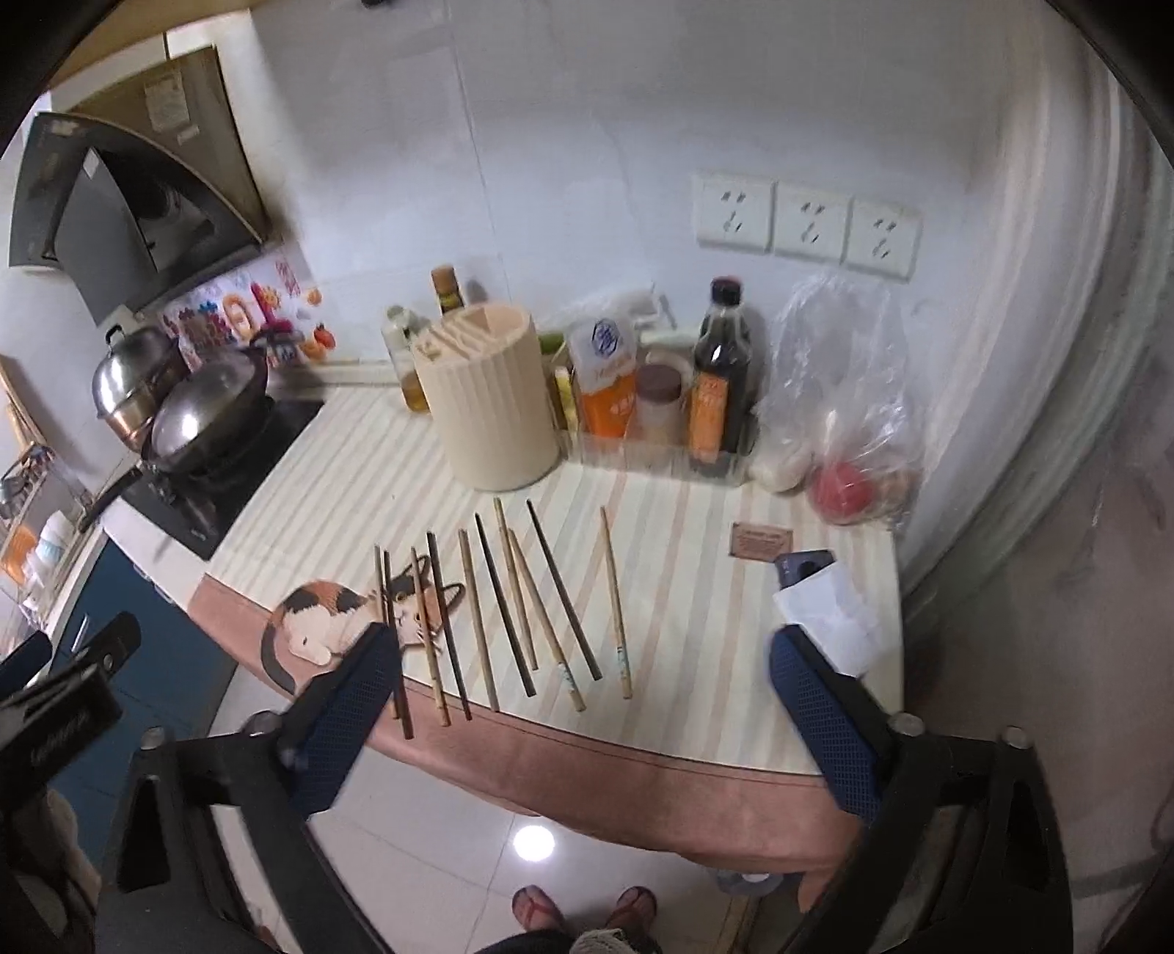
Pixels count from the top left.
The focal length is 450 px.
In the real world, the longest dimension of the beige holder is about 23 centimeters.
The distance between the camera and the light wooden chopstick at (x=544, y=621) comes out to 46 centimeters.
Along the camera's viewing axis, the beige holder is 43 centimeters out.
